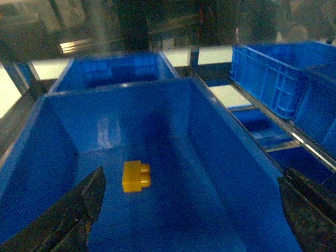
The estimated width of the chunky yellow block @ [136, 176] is 0.060 m.
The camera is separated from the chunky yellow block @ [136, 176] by 0.466 m.
